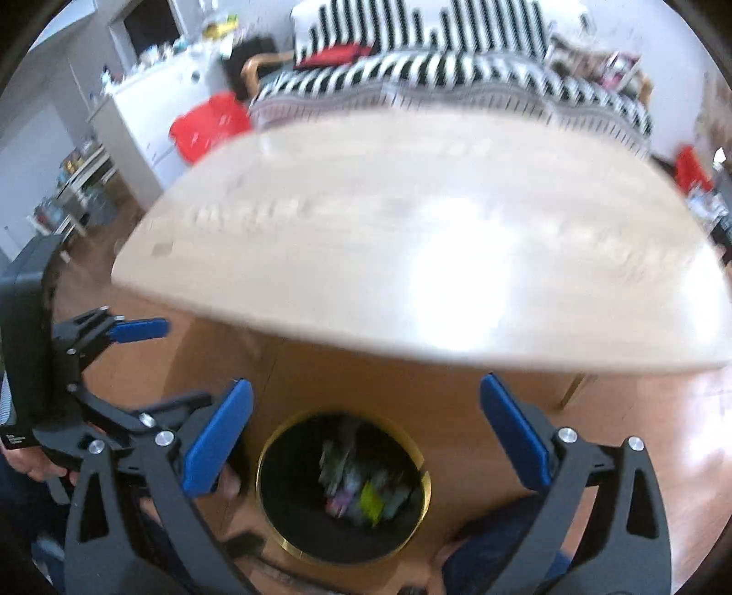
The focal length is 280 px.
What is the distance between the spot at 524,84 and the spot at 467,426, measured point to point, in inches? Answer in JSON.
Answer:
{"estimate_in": 40.4}
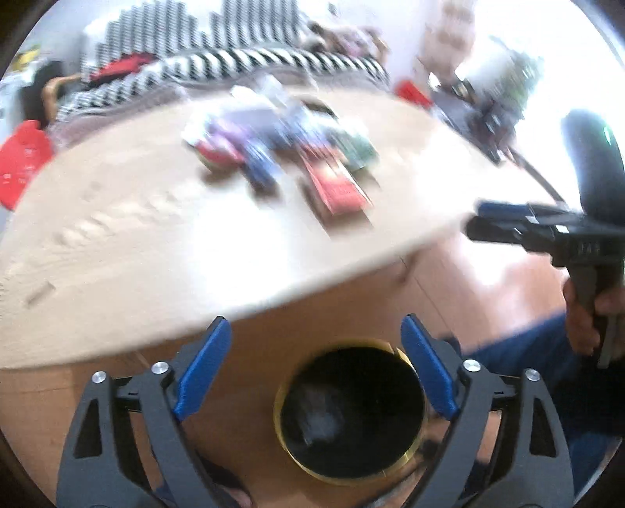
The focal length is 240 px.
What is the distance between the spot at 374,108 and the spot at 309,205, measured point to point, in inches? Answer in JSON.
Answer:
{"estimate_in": 17.6}
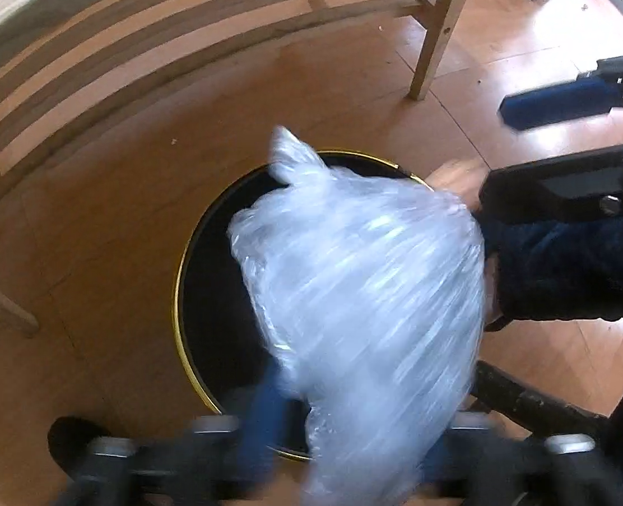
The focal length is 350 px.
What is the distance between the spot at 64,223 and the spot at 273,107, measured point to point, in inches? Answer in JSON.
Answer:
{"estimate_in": 16.2}
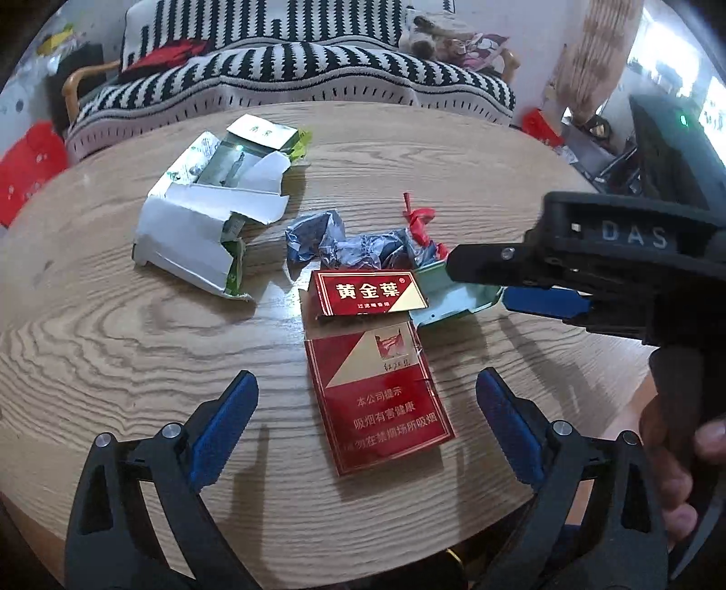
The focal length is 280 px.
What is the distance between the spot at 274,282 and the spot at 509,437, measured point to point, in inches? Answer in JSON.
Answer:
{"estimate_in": 6.1}
